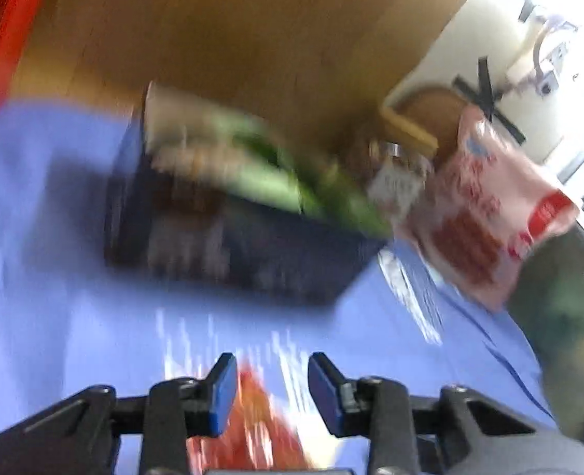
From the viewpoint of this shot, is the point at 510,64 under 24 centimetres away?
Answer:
Nope
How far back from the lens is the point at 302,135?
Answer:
48.6 centimetres
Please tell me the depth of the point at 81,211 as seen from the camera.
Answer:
23.9 centimetres
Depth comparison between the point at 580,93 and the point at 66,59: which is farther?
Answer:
The point at 580,93
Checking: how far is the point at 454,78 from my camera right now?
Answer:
48.0 centimetres
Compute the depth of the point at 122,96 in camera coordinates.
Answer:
37.2 centimetres
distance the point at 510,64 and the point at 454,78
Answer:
11.0 centimetres
